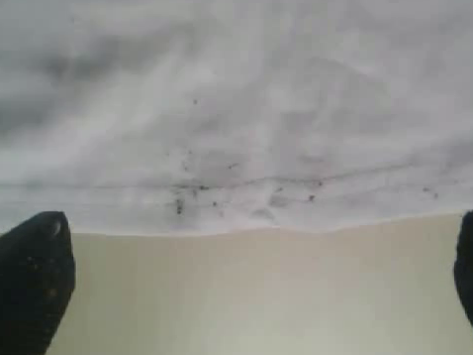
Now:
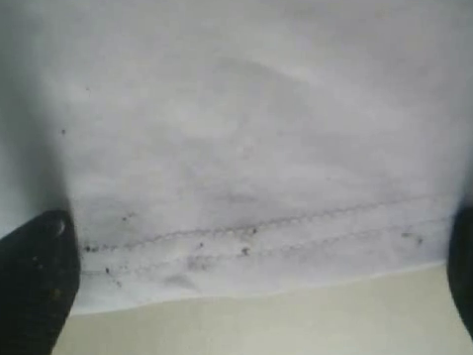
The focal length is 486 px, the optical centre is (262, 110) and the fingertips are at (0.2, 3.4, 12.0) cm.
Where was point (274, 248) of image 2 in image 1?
[332, 196]
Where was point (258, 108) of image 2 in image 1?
[334, 94]
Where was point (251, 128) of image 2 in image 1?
[328, 107]
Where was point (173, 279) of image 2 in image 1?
[259, 212]
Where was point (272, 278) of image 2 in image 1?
[329, 217]
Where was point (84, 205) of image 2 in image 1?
[202, 157]
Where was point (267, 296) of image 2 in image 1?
[324, 231]
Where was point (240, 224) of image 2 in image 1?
[310, 178]
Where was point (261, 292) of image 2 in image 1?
[320, 227]
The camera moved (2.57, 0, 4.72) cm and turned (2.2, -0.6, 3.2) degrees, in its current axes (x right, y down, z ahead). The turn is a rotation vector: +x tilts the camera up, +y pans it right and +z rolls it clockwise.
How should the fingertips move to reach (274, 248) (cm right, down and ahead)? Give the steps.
Same point in image 1: (332, 196)
Lens distortion: small
Corrected for the turn = (332, 196) rotated by (-2.2, 0.6, -3.2) degrees = (343, 211)
Parallax in x = 343 − 274 = 69 px
Pixels from centre = 343 − 262 = 81 px
Depth = (focal length × move right − pixels from centre × move ahead) / parallax = (486 × 2.57 − 81 × 4.72) / 69 = (1249.02 − 382.32) / 69 = 866.7 / 69 = 12.6 cm
Right of the camera = (x − centre x) × depth / focal length = (274 − 262) × 12.6 / 486 = 0.3 cm
Down from the camera = (y − centre y) × depth / focal length = (248 − 110) × 12.6 / 486 = 3.6 cm
From the fingertips = (right, down, depth) − fingertips = (0.3, 3.6, 12.6) − (0.2, 3.4, 12.0) = (0.1, 0.2, 0.6) cm
Between the fingers? yes
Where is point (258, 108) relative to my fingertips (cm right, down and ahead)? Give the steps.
Same point in image 1: (334, 94)
Lens distortion: small
Corrected for the turn = (334, 94) rotated by (-2.2, 0.6, -3.2) degrees = (339, 109)
Parallax in x = 339 − 258 = 81 px
Pixels from centre = 339 − 262 = 77 px
Depth = (focal length × move right − pixels from centre × move ahead) / parallax = (486 × 2.57 − 77 × 4.72) / 81 = (1249.02 − 363.44) / 81 = 885.58 / 81 = 10.9 cm
Right of the camera = (x − centre x) × depth / focal length = (258 − 262) × 10.9 / 486 = -0.1 cm
Down from the camera = (y − centre y) × depth / focal length = (108 − 110) × 10.9 / 486 = 0.0 cm
From the fingertips = (right, down, depth) − fingertips = (-0.1, 0.0, 10.9) − (0.2, 3.4, 12.0) = (-0.3, -3.4, -1.1) cm
Between the fingers? no
